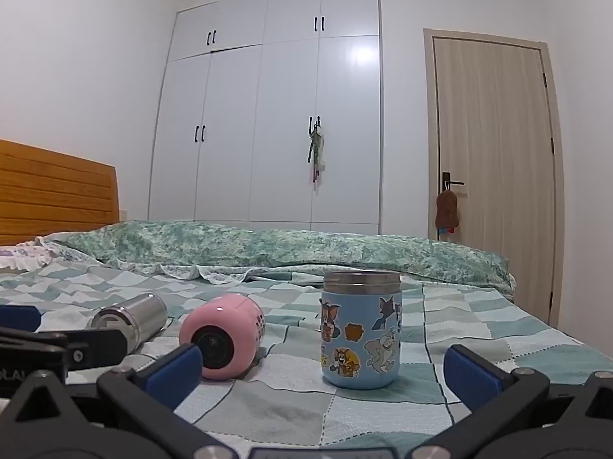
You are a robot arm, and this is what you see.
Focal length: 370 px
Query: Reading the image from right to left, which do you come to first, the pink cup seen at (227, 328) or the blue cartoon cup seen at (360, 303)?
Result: the blue cartoon cup
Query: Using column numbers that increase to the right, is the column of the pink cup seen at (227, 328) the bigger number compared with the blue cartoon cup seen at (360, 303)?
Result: no
